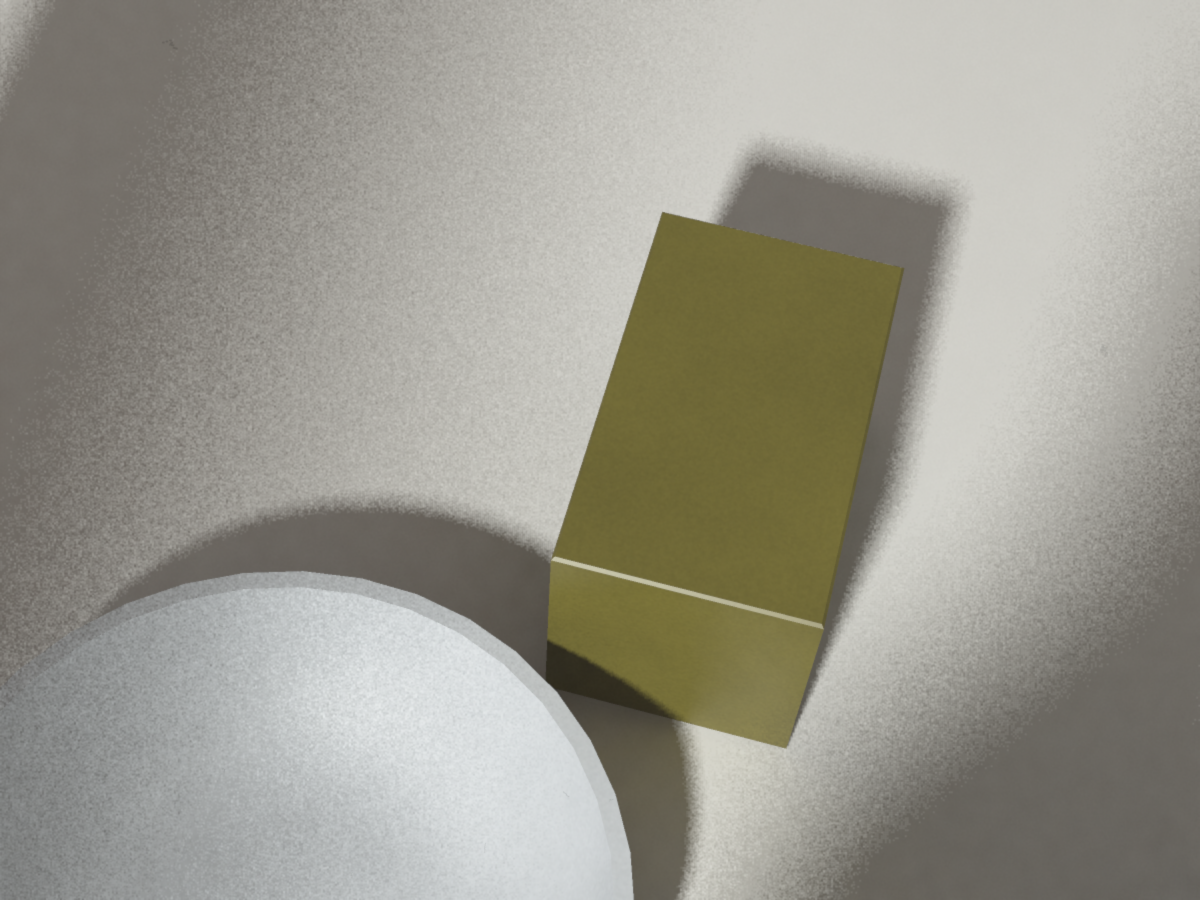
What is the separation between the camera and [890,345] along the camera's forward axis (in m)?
0.373

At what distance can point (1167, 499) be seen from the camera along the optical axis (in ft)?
1.170

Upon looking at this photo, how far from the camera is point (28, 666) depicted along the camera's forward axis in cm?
30.0

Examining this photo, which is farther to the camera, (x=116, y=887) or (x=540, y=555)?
(x=540, y=555)

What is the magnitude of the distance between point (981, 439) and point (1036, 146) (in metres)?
0.078

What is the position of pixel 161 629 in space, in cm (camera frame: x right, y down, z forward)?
(-7.2, 2.9, 30.9)

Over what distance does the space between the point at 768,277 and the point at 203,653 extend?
0.114 meters

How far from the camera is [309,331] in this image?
36.9 centimetres

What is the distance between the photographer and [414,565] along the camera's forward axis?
342 mm

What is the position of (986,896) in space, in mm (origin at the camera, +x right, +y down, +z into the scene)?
(64, 74, 313)

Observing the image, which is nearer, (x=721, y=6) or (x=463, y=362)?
(x=463, y=362)

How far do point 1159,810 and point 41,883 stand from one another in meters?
0.186

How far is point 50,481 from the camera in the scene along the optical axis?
348 millimetres

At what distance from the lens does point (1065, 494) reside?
356mm

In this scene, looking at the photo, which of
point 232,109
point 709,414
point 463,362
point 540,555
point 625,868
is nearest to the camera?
point 625,868

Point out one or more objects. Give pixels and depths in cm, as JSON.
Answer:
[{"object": "block", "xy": [720, 480], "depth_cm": 30.0}]

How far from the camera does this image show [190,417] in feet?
1.171

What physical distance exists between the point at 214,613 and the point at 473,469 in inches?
2.48
